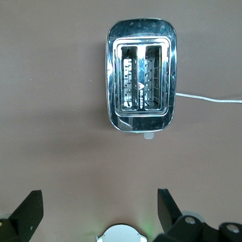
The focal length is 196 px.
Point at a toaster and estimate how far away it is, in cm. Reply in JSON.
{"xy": [141, 75], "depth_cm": 43.1}
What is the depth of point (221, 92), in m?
0.599
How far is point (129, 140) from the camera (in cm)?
64.4
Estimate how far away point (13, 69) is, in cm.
60.5
